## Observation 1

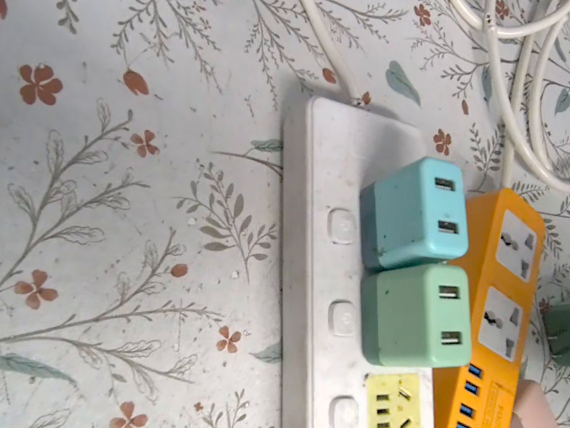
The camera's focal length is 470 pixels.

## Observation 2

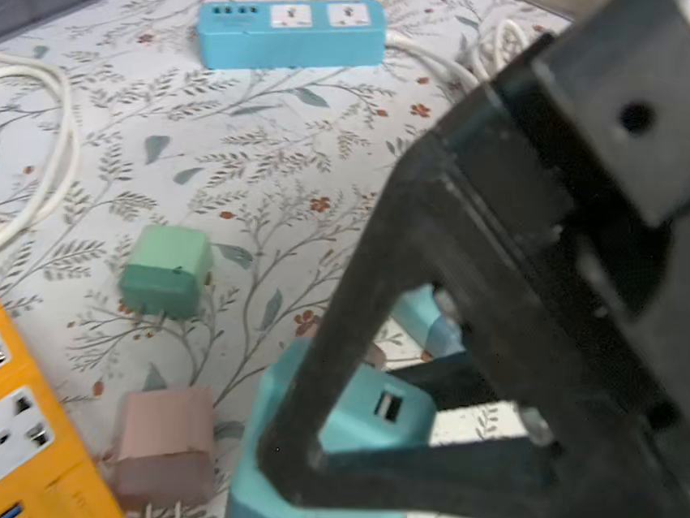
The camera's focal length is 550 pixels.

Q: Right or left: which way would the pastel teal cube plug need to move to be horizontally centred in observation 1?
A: left
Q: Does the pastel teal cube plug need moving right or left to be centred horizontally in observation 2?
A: right
